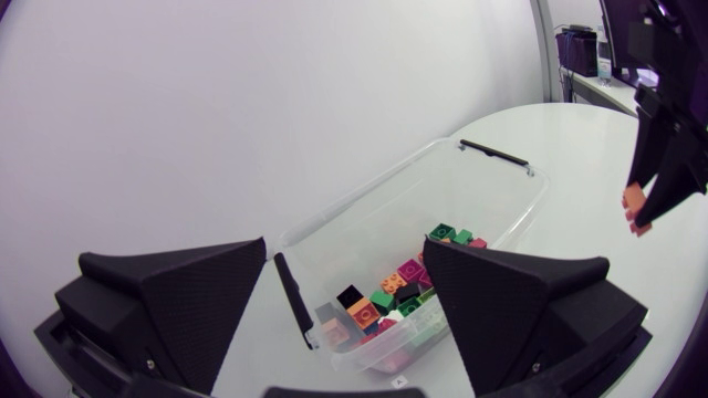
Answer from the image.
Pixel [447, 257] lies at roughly 8.5 cm from the camera.
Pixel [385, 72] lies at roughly 49.9 cm from the camera.
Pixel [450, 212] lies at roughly 40.1 cm from the camera.
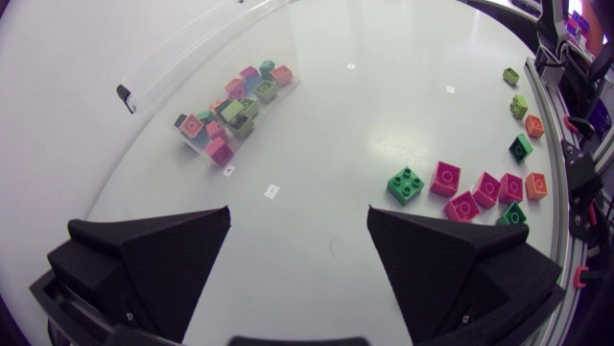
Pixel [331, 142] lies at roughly 30.1 cm from the camera.
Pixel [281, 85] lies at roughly 36.0 cm from the camera.
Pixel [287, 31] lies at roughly 30.7 cm from the camera.
